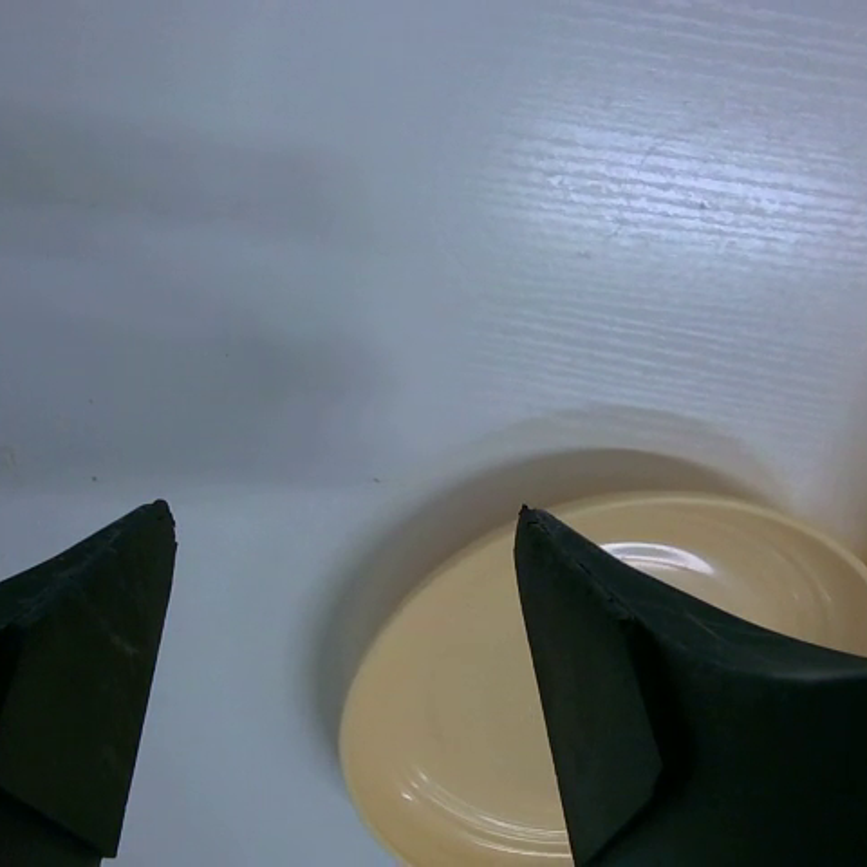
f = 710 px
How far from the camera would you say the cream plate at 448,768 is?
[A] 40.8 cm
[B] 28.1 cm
[B] 28.1 cm
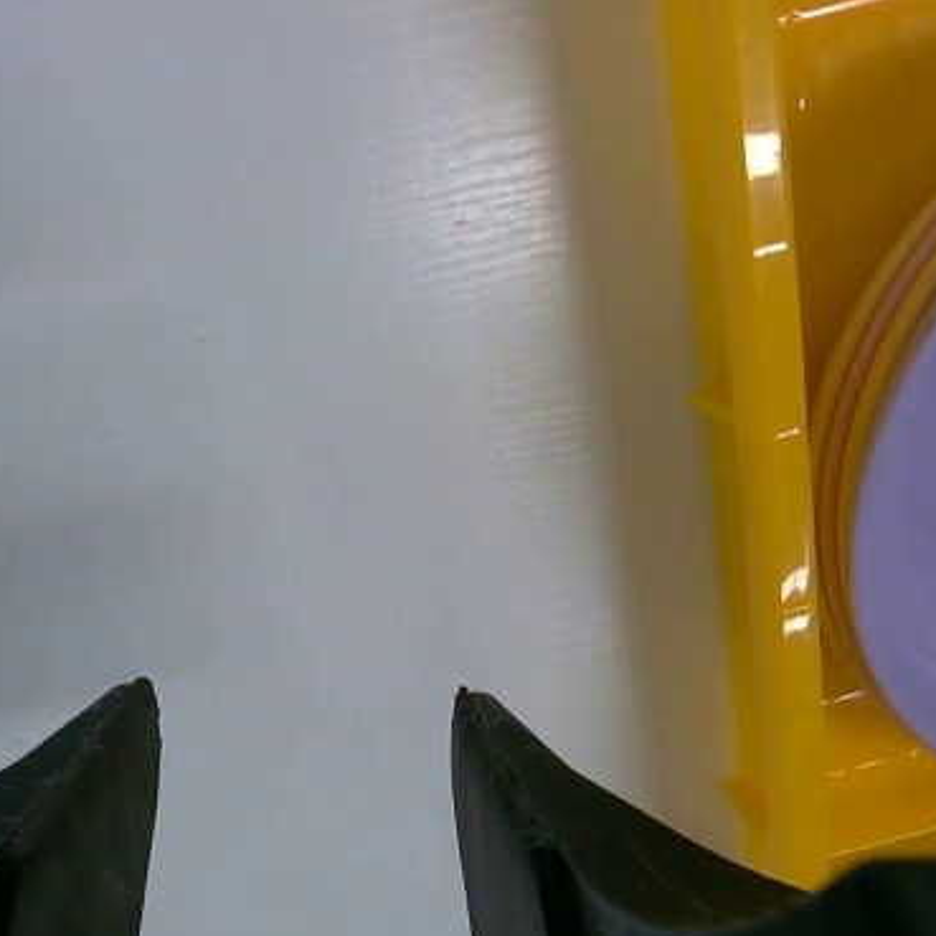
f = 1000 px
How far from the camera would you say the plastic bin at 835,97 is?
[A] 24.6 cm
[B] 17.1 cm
[A] 24.6 cm
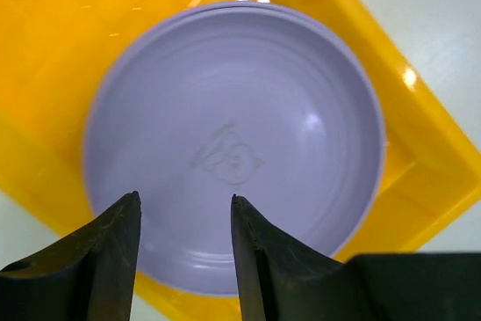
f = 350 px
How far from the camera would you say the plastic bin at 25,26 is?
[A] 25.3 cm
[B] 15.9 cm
[A] 25.3 cm
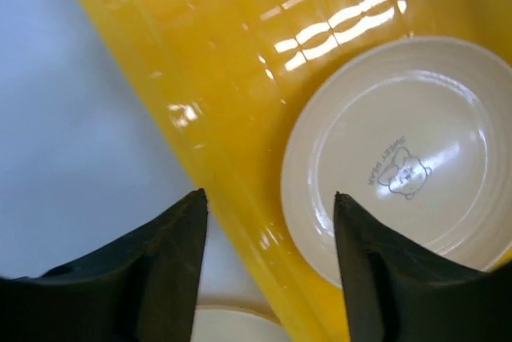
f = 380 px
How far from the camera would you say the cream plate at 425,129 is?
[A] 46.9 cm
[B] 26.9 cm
[B] 26.9 cm
